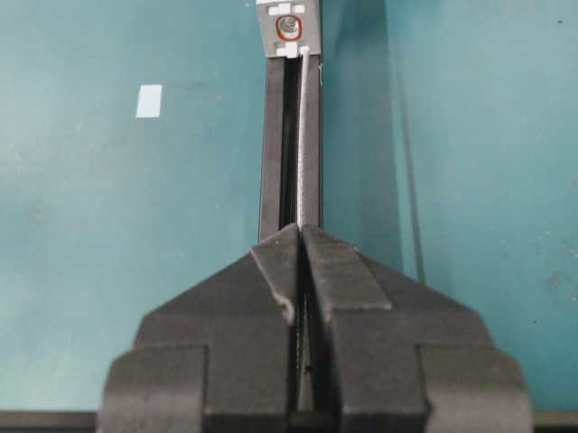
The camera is 0.20m above the table.
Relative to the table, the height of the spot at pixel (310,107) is 0.04m.
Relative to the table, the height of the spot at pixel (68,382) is 0.00m.
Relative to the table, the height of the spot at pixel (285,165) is 0.04m.
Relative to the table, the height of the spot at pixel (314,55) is 0.04m.
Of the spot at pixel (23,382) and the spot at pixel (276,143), the spot at pixel (23,382) is lower.
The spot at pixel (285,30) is 0.05m above the table.
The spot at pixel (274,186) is 0.04m above the table.
